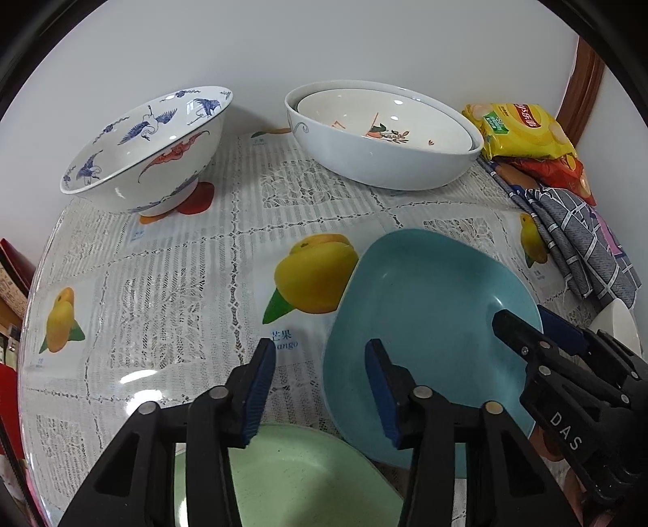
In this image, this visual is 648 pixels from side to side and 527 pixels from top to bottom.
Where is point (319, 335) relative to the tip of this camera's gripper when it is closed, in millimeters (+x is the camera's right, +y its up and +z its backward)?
(0, 4, -13)

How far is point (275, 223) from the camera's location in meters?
0.19

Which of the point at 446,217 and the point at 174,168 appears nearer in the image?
the point at 174,168

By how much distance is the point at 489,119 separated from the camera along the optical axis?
22.5 cm

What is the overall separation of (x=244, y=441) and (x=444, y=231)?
0.19m

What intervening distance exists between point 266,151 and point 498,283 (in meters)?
0.26

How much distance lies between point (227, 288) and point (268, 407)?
79 mm

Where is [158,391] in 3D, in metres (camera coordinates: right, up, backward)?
(-0.099, -0.067, -0.117)

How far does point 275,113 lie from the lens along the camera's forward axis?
0.851 feet

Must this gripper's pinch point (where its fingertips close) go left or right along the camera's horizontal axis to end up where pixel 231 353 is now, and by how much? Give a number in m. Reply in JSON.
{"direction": "left", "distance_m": 0.052}

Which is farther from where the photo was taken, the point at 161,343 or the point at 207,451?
the point at 161,343

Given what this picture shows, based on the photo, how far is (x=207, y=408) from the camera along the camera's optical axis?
0.07 metres

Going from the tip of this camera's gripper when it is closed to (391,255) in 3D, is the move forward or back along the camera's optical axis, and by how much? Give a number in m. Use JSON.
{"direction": "forward", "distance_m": 0.019}

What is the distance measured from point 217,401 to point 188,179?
0.554 ft

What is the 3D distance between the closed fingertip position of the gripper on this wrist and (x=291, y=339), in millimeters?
19

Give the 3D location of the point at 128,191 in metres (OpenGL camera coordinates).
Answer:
(-0.133, 0.063, -0.127)

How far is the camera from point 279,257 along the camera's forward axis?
0.17 metres

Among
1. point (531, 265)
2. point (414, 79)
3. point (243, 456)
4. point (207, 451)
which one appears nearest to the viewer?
point (207, 451)

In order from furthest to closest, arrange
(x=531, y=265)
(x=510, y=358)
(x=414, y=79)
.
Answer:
1. (x=414, y=79)
2. (x=531, y=265)
3. (x=510, y=358)

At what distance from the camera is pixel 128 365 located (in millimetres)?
123

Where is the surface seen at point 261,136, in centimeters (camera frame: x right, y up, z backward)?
(-7.2, 17.7, -26.1)

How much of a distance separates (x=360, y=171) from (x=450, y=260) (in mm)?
93

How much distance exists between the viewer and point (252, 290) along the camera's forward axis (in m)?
0.15

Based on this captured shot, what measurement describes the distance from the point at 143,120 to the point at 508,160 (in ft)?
1.61

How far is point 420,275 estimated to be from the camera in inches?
6.08

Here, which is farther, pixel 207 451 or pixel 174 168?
pixel 174 168

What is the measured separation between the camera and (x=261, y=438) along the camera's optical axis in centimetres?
8.8
